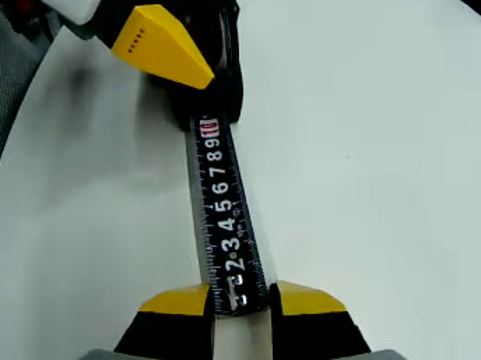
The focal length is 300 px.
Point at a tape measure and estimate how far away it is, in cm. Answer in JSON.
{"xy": [227, 242], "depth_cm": 12.4}
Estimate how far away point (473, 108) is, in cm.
19.0
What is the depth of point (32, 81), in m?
0.231
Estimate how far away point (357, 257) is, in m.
0.131
